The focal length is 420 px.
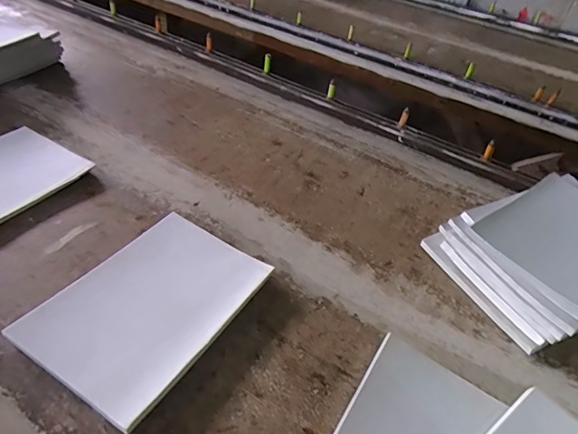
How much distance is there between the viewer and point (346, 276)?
632mm

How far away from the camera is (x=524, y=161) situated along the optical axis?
1203mm

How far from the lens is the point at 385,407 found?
0.46 meters

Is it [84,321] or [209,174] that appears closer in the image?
[84,321]

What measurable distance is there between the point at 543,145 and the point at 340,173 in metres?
0.72

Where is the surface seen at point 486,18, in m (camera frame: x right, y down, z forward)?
(0.857, -0.863, 1.802)

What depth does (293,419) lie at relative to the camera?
1.542 feet

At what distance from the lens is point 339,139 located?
939mm

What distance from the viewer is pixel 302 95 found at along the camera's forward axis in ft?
3.40

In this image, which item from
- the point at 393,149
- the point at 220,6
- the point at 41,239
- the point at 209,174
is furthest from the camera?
the point at 220,6

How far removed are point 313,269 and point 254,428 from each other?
245mm

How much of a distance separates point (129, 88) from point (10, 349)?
81.6cm

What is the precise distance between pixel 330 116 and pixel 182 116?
348 millimetres

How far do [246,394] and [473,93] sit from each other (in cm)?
106.8

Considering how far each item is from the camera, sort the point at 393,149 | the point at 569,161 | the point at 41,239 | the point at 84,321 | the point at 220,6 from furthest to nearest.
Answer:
the point at 220,6 → the point at 569,161 → the point at 393,149 → the point at 41,239 → the point at 84,321

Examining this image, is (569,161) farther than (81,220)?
Yes

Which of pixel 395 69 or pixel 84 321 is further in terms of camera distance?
pixel 395 69

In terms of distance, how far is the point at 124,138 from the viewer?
0.83 m

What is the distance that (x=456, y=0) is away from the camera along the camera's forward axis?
2.12 metres

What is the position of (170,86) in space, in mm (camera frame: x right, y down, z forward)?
(-315, -347, 1106)

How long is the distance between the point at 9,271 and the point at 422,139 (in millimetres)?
801

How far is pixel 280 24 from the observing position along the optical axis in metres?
1.43

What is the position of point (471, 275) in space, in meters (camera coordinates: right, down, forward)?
(0.277, 0.089, 0.632)
